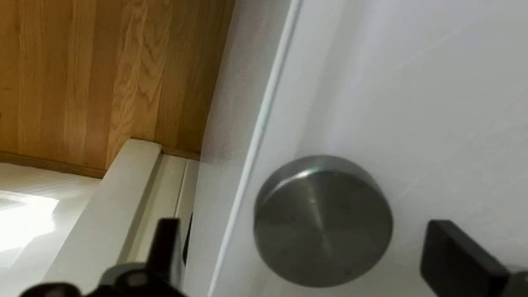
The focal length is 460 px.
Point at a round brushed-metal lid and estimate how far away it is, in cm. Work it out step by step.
Position in the image: (323, 222)
Endpoints: (253, 221), (393, 221)
Size in pixels = 393 - 253 = 140 px
Physical size ≈ 4.5 cm
Distance = focal length · physical size / size in pixels = 460 · 4.5 / 140 = 14.8 cm
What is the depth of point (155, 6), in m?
1.034
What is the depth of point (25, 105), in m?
1.142
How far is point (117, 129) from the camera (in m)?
1.162
